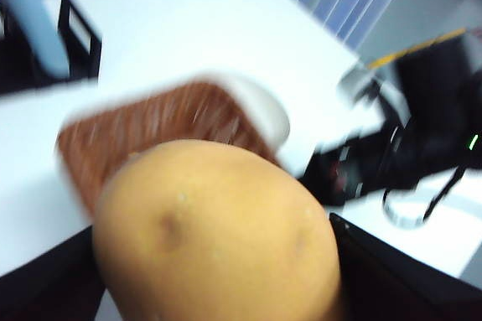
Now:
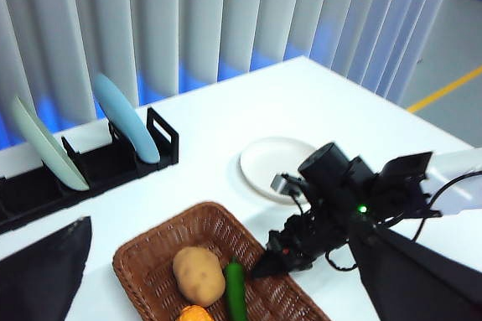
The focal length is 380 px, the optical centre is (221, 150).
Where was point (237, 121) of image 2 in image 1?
[183, 41]
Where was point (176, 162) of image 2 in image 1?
[95, 79]
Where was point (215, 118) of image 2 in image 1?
[156, 32]
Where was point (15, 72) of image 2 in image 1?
out of view
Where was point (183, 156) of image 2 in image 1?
[105, 73]
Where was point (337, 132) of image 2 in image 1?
[297, 77]
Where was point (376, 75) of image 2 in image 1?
[339, 22]
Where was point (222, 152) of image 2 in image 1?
[158, 78]
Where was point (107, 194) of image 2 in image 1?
out of view
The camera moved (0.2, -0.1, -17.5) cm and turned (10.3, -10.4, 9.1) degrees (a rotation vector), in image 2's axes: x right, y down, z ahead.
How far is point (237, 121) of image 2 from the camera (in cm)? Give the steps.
Match in image 1: (183, 41)
Lens distortion: small
Corrected for the turn = (183, 41) rotated by (-10.3, 10.4, -9.1) degrees = (241, 114)
Parallax in y = 114 − 121 = -7 px, too small to triangulate
Estimated depth ≈ 99.2 cm
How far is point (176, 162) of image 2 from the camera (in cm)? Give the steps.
Match in image 1: (95, 79)
Lens distortion: small
Corrected for the turn = (95, 79) rotated by (-10.3, 10.4, -9.1) degrees = (165, 164)
Parallax in x = 165 − 176 = -11 px
Pixels from centre = 165 − 221 = -56 px
Depth = (focal length × move right − pixels from centre × move ahead) / parallax = (380 × 0.2 − (-56) × (-17.5)) / (-11) = (76 − 980) / (-11) = -904 / (-11) = 82.2 cm
